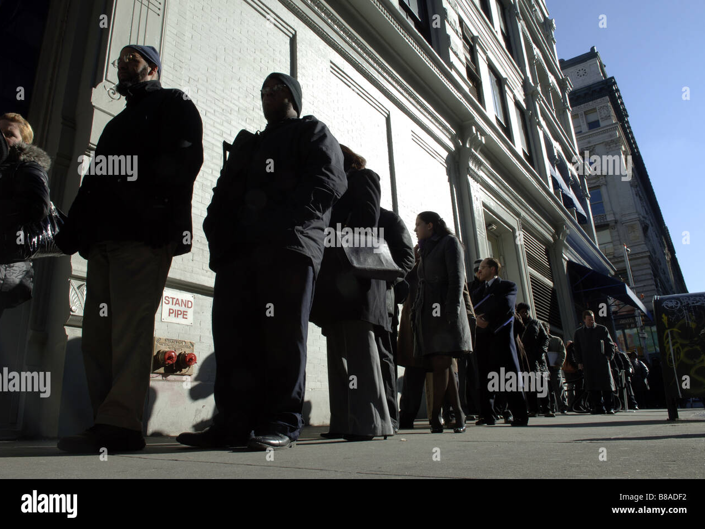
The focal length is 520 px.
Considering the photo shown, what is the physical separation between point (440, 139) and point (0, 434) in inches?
385

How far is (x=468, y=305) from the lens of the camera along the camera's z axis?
526cm

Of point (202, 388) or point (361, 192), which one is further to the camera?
point (202, 388)

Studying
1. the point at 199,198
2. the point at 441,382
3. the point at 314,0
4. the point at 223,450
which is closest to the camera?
the point at 223,450

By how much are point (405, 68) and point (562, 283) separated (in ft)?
37.1

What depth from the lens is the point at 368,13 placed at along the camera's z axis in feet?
29.3

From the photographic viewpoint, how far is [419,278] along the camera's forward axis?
14.4 ft

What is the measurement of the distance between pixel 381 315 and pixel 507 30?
65.0 feet

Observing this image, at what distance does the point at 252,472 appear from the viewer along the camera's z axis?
1.41 m

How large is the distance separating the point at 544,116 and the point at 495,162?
27.5 feet

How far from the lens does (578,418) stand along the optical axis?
6640mm

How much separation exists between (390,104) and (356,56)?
121cm

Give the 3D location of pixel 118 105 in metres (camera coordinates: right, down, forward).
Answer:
(-2.03, -1.38, 4.53)

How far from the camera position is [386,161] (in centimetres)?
893

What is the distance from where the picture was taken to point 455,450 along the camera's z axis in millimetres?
2143

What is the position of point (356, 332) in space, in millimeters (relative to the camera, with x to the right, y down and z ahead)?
(22, 384, 2930)

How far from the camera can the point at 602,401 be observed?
994cm

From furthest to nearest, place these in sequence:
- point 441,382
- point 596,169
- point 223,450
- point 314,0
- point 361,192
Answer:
point 596,169 > point 314,0 > point 441,382 > point 361,192 > point 223,450

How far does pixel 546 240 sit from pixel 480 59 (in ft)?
21.8

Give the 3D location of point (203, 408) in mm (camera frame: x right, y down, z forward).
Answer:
(-1267, 1230, 4441)

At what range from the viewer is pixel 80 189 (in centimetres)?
263

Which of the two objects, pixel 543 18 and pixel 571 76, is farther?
pixel 571 76
